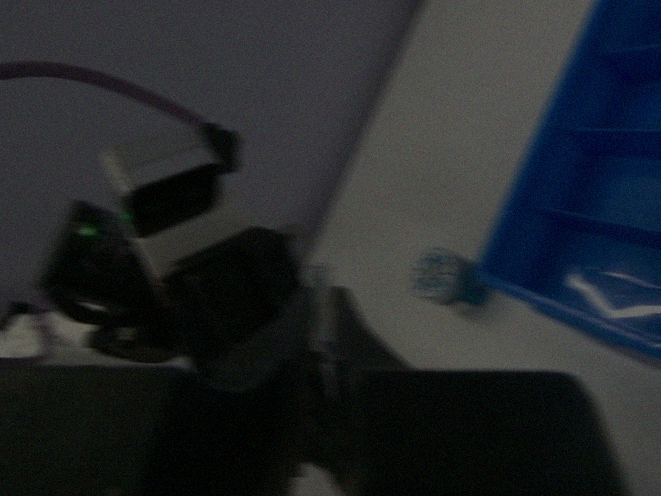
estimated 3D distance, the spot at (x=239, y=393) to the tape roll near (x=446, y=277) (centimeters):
43
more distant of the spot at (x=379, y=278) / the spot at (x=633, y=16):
spot at (x=379, y=278)
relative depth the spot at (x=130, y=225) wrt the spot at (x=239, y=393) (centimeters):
14
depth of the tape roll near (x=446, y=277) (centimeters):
45
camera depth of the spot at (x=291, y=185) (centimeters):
84
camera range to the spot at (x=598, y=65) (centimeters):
40
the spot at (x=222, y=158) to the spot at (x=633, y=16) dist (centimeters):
46
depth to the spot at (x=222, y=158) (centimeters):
19
